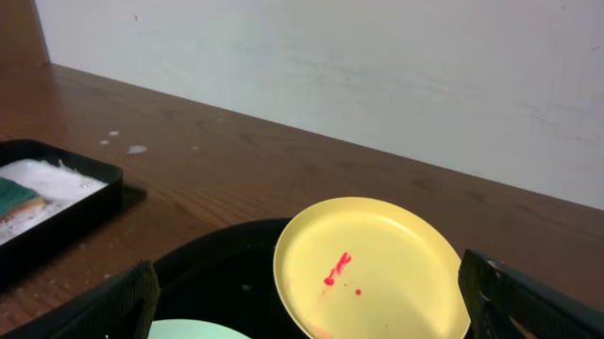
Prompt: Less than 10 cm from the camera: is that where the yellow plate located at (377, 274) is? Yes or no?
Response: No.

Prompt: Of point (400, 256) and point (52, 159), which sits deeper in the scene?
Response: point (52, 159)

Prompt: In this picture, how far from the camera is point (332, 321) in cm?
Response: 26.5

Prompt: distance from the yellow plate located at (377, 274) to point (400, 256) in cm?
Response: 3.5

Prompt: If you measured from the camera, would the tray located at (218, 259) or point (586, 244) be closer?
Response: tray located at (218, 259)

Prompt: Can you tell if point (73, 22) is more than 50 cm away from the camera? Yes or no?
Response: Yes.

